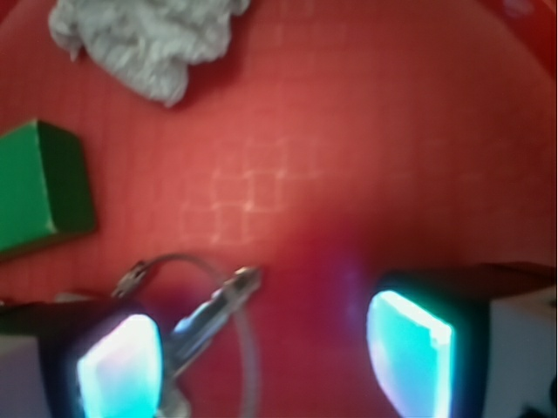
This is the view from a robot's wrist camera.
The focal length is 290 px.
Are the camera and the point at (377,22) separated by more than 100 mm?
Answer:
Nope.
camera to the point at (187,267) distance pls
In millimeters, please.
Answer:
About 71 mm.
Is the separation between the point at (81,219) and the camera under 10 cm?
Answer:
Yep.
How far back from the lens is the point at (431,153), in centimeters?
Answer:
The point at (431,153) sits about 6.6 cm away.
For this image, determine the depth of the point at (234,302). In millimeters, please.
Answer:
Close to 68 mm.
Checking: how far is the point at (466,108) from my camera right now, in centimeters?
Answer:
Estimated at 6.5 cm.
